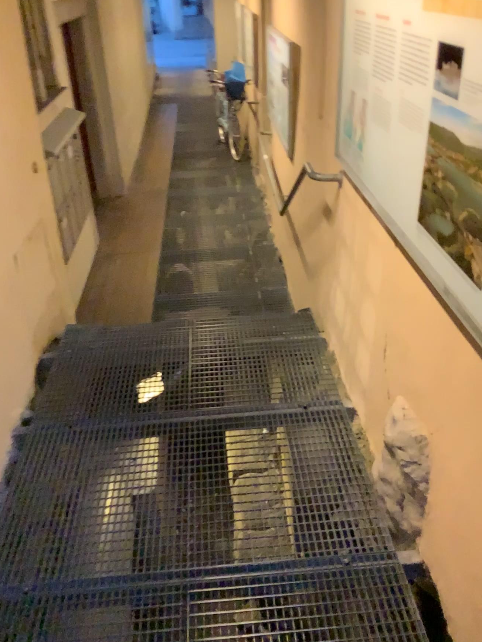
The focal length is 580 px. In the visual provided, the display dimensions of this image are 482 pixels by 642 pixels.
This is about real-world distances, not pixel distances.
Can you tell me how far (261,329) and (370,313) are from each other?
1.12m

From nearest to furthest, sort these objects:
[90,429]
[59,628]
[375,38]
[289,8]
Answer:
[59,628]
[375,38]
[90,429]
[289,8]

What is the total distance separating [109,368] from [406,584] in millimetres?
1953

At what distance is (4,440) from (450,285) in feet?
7.20

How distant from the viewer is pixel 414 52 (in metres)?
1.87

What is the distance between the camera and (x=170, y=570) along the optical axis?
2.27m

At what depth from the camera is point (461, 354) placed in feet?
5.67

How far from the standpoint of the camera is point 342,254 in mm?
3192

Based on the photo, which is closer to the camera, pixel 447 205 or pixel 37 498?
pixel 447 205

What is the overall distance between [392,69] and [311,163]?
7.15ft

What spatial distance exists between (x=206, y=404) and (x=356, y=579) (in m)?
1.19

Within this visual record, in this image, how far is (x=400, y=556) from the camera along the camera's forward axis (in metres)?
2.37

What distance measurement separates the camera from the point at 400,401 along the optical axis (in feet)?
7.61

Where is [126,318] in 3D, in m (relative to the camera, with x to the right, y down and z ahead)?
(-0.91, -0.02, 4.60)

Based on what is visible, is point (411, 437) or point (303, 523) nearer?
point (411, 437)

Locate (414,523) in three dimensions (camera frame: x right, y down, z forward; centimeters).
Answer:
(67, 78, 227)

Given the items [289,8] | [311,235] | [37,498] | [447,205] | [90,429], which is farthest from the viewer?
[289,8]

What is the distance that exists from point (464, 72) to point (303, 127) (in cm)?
294

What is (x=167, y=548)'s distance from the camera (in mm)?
2345

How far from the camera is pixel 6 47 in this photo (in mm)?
2988

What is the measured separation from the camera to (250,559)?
229 centimetres

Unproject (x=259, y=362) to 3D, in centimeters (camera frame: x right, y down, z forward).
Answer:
(11, 24, 339)

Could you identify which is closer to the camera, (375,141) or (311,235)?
(375,141)
